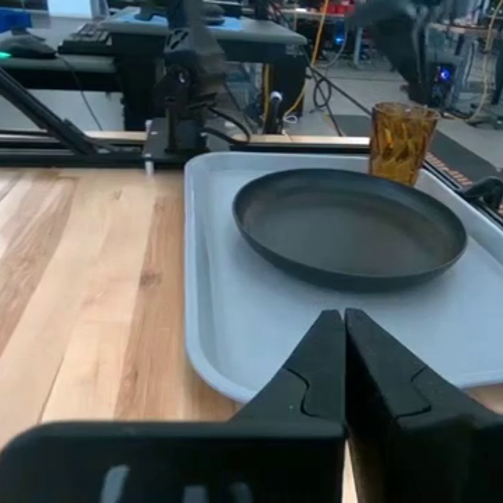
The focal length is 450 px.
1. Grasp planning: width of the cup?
Roughly 0.074 m.
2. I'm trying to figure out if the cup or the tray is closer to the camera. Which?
the tray
